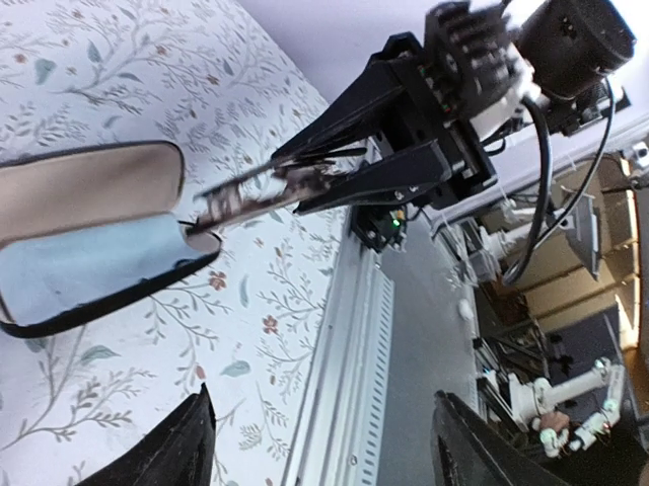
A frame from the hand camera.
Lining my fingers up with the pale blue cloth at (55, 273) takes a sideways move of 5.8 inches to the left.
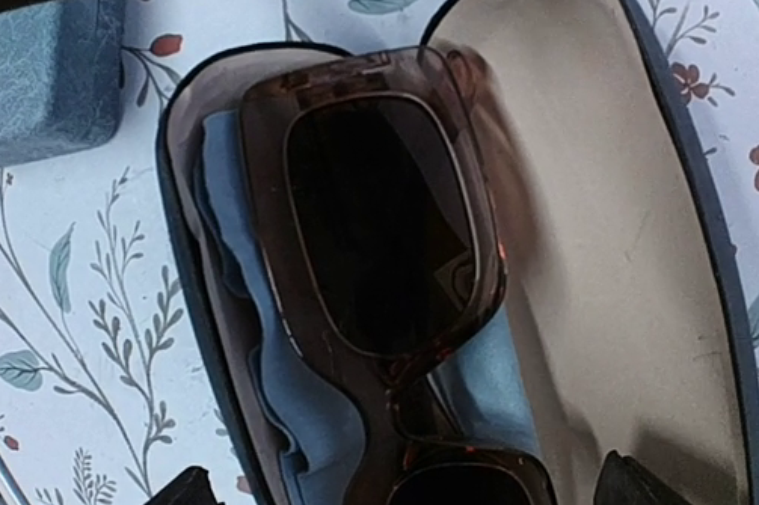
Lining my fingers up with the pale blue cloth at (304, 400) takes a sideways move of 0.8 inches to the left.
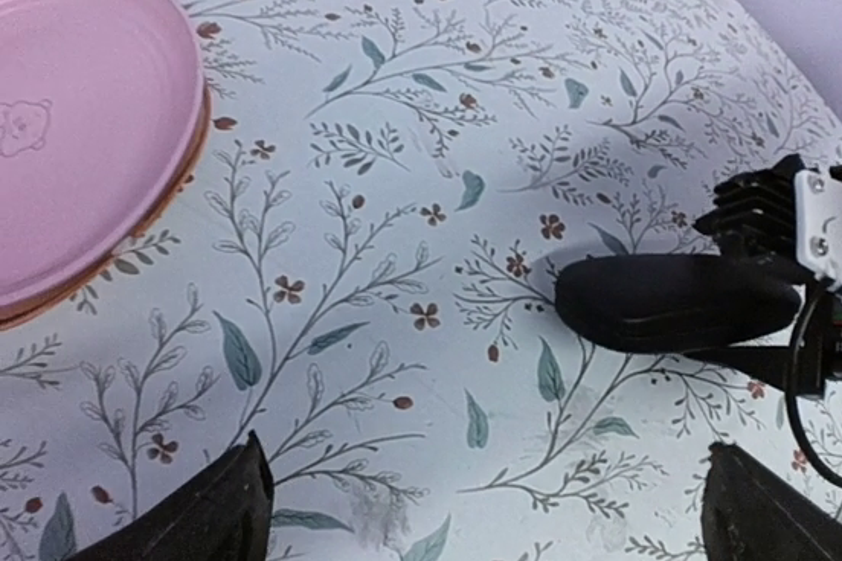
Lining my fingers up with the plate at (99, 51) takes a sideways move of 7.7 inches to the left.
